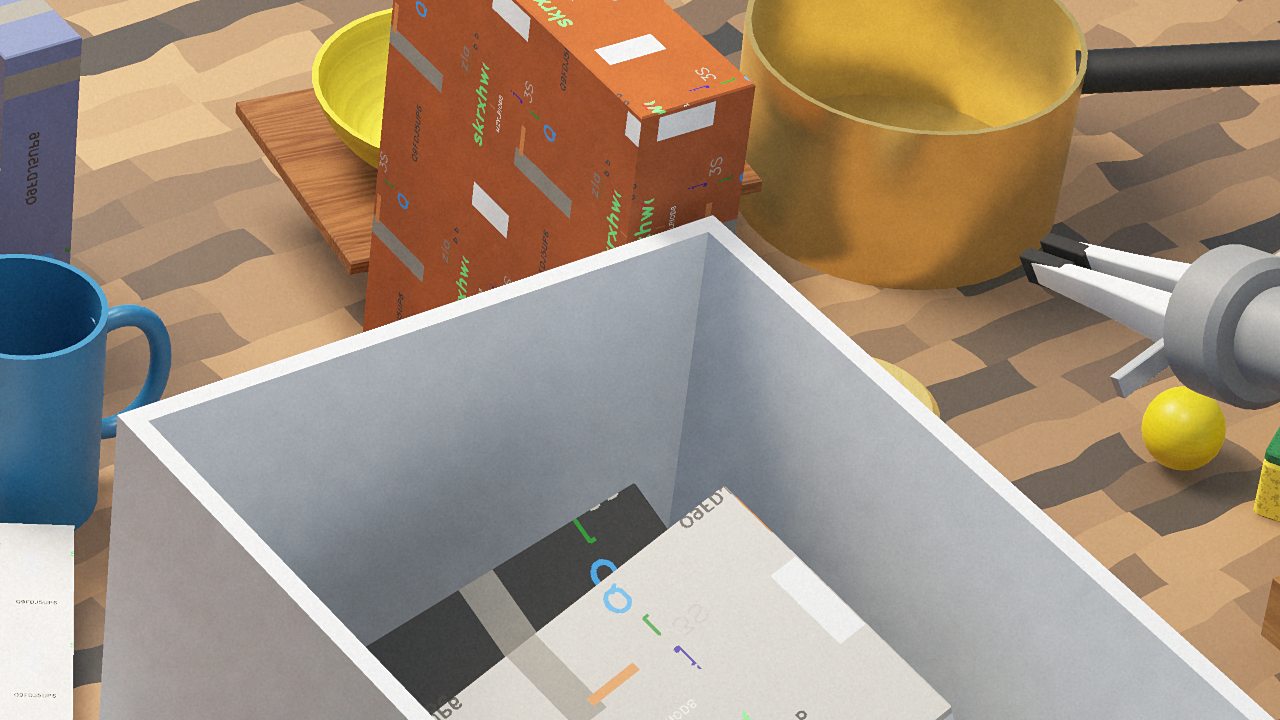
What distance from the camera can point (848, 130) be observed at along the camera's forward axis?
283.0 centimetres

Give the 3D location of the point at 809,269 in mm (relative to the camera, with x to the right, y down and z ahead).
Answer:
(83, -44, 2886)

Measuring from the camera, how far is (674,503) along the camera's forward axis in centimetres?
261.3

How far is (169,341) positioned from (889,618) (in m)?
0.385

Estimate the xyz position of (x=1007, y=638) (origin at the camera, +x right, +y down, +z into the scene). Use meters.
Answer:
(0.152, 0.115, 2.425)

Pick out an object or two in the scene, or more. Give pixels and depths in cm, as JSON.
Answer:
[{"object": "ball", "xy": [1183, 429], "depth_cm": 276.1}, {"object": "mug", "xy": [60, 387], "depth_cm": 260.7}]

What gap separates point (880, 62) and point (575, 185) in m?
0.474

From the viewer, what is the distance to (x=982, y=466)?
241.3 centimetres

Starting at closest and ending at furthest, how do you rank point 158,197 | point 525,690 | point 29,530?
point 525,690, point 29,530, point 158,197

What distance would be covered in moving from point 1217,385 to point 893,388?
0.459 feet

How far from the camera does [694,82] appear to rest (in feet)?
8.249

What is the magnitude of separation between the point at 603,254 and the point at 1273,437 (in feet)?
1.339

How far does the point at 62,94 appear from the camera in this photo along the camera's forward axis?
2.689 m

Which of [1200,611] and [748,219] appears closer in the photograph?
[1200,611]

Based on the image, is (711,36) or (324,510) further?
(711,36)

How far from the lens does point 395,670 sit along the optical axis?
7.980 ft

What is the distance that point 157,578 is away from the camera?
239.4cm

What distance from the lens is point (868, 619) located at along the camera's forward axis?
98.76 inches
